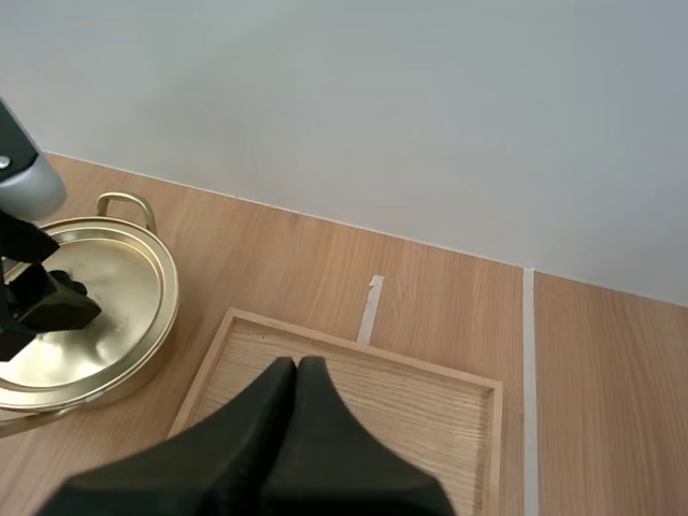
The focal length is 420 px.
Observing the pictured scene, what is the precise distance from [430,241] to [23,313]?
0.377 meters

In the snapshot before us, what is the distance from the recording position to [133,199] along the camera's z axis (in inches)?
14.59

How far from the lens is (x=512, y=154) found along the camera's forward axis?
0.357 metres

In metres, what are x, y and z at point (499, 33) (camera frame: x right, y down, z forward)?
(0.104, -0.155, 0.280)

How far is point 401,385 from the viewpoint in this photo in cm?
37.8

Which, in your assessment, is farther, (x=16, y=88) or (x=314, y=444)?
(x=16, y=88)

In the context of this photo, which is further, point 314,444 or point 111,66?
point 111,66

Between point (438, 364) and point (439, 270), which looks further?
point (439, 270)

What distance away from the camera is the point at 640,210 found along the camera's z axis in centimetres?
37.0

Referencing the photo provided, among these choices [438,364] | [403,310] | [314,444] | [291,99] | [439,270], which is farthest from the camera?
[439,270]

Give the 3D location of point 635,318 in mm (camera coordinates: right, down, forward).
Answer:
(312, 61, 445)

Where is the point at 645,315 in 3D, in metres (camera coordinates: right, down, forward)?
(0.324, 0.058, 0.448)

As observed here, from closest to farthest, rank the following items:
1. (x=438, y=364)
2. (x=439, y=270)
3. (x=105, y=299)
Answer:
1. (x=105, y=299)
2. (x=438, y=364)
3. (x=439, y=270)

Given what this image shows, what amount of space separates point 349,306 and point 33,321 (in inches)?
10.34

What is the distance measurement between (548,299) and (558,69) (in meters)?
0.249

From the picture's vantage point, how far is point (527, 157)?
355 mm

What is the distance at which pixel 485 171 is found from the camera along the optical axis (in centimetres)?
37.9

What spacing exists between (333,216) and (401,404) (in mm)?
223

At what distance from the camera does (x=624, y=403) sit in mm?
391

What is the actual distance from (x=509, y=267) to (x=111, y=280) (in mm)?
401

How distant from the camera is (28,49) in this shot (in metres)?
0.390

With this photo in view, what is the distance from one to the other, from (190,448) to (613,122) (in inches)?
14.19

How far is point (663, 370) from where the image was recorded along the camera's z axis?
0.413 metres
